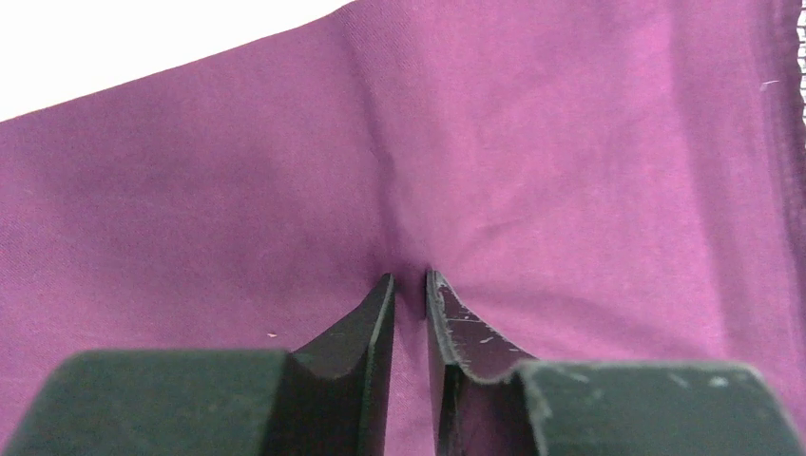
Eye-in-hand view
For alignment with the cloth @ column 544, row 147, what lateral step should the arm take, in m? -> 0.047 metres right to line up with the cloth @ column 544, row 147.
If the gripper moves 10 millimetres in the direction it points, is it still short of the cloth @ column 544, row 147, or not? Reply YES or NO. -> YES.
